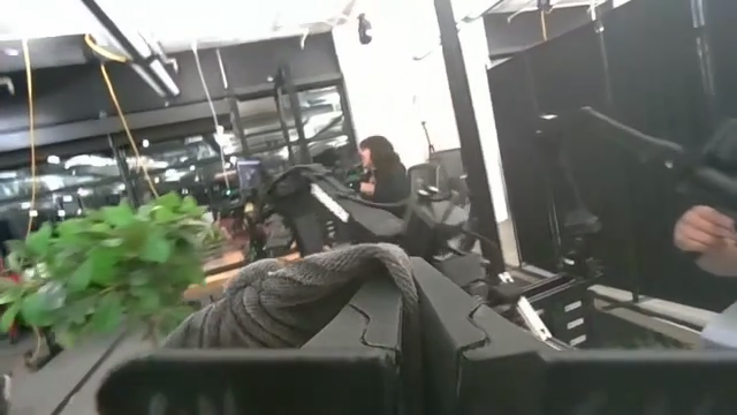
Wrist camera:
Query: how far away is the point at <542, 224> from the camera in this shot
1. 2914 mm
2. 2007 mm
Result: 1
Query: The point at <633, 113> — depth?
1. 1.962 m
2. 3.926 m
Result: 1
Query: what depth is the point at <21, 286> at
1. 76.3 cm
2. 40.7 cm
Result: 2
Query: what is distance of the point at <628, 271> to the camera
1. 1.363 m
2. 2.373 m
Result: 2
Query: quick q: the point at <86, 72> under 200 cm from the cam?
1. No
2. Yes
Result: 1
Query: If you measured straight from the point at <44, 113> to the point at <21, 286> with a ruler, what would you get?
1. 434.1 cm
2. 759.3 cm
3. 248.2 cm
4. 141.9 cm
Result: 1
